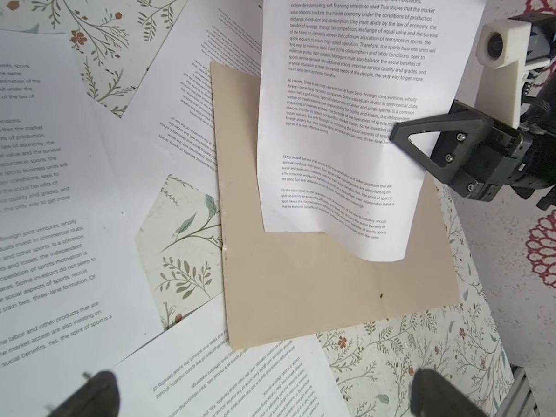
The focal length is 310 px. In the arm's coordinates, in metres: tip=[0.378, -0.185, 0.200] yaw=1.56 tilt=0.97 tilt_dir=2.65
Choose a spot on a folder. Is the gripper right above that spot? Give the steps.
Folder: pixel (309, 290)
Where the gripper would land: (129, 356)
Gap right in the picture ≈ 0.192 m
Gap up in the picture ≈ 0.059 m
Picture right, in the arm's axes = (cos(yaw), sin(yaw)) = (cos(1.56), sin(1.56)) = (0.011, 1.000)
Picture up, in the arm's axes = (-sin(yaw), cos(yaw)) = (-1.000, 0.011)
Move = gap right × picture right + gap up × picture up = 0.192 × (0.011, 1.000) + 0.059 × (-1.000, 0.011) = (-0.057, 0.193) m
New position = tip + move = (0.378, -0.185) + (-0.057, 0.193) = (0.321, 0.008) m
Distance to move = √((-0.057)² + 0.193²) = 0.201 m
Lined up (within 0.02 m)? 0.201 ≥ 0.02, so no
